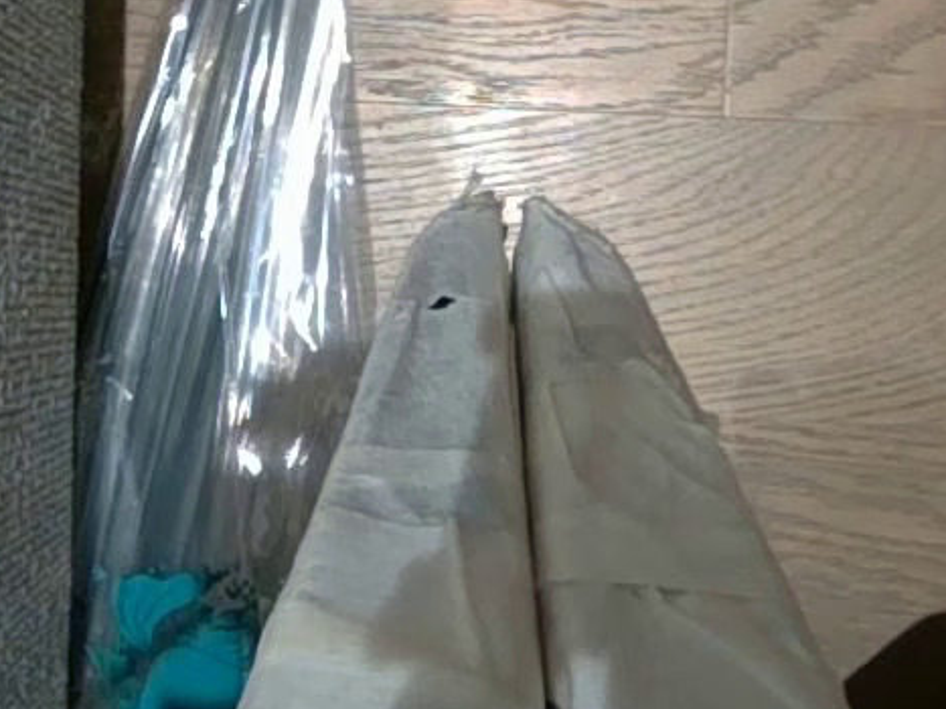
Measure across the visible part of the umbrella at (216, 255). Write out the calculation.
Real size ~ 11.0 cm
Endpoints: (110, 233), (367, 288)
Apparent size = sqrt((367 - 110)**2 + (288 - 233)**2) = 263 px
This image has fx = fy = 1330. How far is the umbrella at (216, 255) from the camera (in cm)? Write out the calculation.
Distance = focal length * real size / apparent size = 1330 * 11.0 / 263 = 55.6 cm
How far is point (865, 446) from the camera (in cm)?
58.7
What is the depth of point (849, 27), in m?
0.58
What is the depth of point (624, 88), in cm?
58.5
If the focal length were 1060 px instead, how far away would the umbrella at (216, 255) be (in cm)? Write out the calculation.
Distance = focal length * real size / apparent size = 1060 * 11.0 / 263 = 44.3 cm
